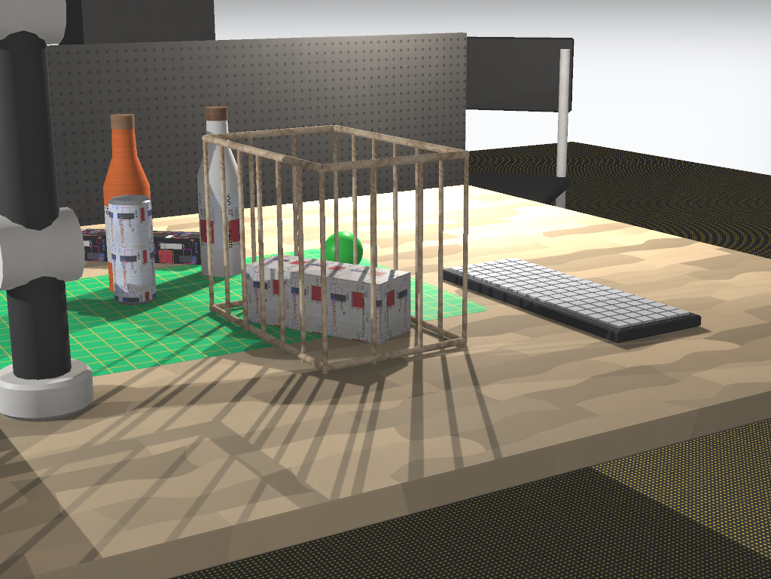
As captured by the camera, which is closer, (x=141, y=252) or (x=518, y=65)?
(x=141, y=252)

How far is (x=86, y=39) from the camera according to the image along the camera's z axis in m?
3.734

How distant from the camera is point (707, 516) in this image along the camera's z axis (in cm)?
231.2

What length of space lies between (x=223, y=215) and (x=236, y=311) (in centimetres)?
13.6

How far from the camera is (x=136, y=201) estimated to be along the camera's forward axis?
1.485m

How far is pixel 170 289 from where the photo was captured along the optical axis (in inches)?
62.79

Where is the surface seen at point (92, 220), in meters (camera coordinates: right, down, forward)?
(-0.500, -0.118, 2.040)

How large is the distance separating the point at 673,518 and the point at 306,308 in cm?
119.9

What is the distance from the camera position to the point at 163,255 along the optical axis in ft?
5.699

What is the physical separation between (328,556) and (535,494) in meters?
0.487

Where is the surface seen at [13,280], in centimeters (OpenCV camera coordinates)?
(-34.0, -0.8, 109.1)

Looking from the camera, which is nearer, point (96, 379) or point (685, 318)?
point (96, 379)

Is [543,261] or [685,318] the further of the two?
[543,261]

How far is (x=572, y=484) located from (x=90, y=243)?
1.183m

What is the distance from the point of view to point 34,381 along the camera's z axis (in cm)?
112.2

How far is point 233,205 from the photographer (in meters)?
1.642

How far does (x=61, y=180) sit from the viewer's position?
1.998 metres
